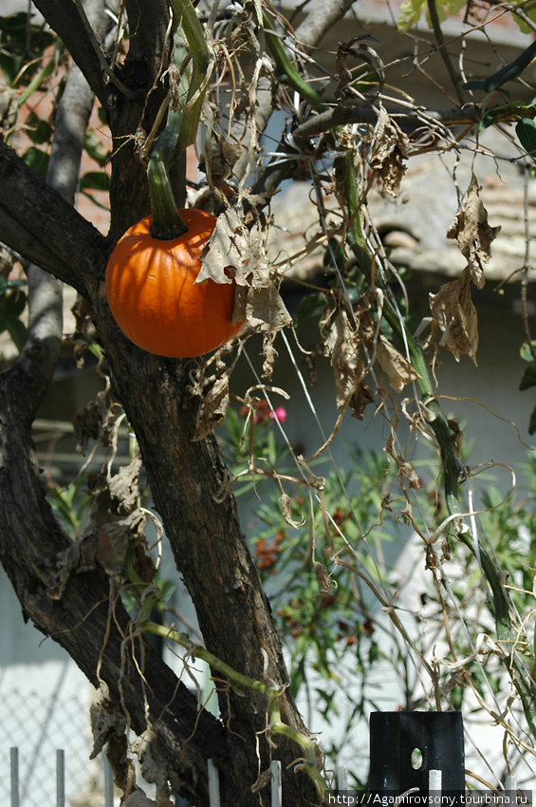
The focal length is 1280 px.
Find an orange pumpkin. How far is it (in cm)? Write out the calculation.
Position in the image: (169, 291)
Edge pixels: (137, 223), (201, 354)
Size in pixels = √((201 - 137)² + (354 - 223)²) = 146 px
Physical size ≈ 19.5 cm
Distance from the camera = focal length · physical size / size in pixels = 1280 · 19.5 / 146 = 171.0 cm
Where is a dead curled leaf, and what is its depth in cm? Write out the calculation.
Position in the image: (247, 278)
Edge pixels: (220, 215), (269, 373)
Size in pixels = √((269 - 220)² + (373 - 215)²) = 165 px
Physical size ≈ 21.3 cm
Distance from the camera = focal length · physical size / size in pixels = 1280 · 21.3 / 165 = 165.2 cm
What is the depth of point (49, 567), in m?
2.097
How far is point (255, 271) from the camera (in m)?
1.651
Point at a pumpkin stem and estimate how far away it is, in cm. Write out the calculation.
Position in the image: (163, 203)
Edge pixels: (154, 156), (170, 239)
Size in pixels = √((170 - 154)² + (239 - 156)²) = 85 px
Physical size ≈ 11.2 cm
Distance from the camera = focal length · physical size / size in pixels = 1280 · 11.2 / 85 = 168.7 cm
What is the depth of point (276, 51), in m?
1.912
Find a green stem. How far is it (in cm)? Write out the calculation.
Position in the image: (248, 685)
Edge pixels: (145, 620), (327, 787)
Size in pixels = √((327 - 145)² + (787 - 620)²) = 247 px
Physical size ≈ 37.0 cm
Distance from the camera = focal length · physical size / size in pixels = 1280 · 37.0 / 247 = 191.7 cm
